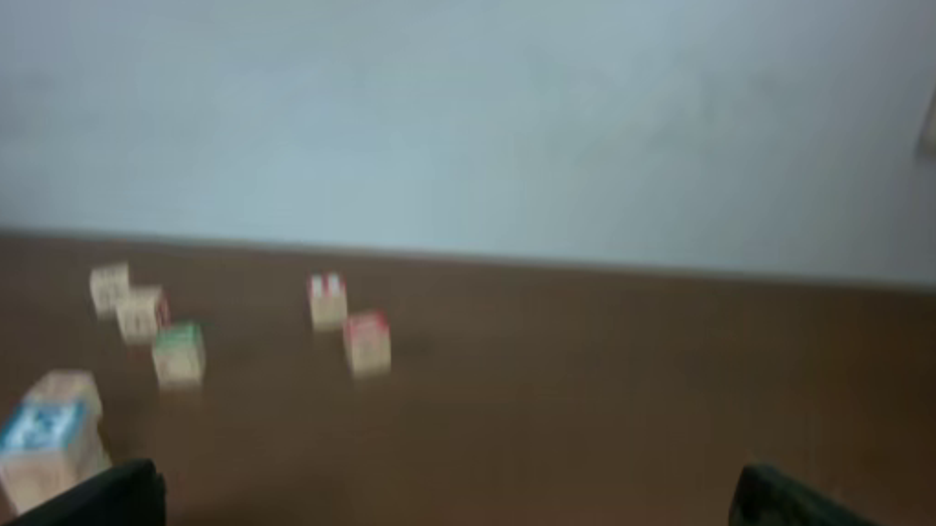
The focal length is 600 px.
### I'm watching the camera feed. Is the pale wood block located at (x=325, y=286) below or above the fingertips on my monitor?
above

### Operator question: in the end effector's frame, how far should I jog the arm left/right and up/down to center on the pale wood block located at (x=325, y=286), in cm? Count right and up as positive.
[-10.5, -15.4]

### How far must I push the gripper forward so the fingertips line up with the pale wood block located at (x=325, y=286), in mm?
391

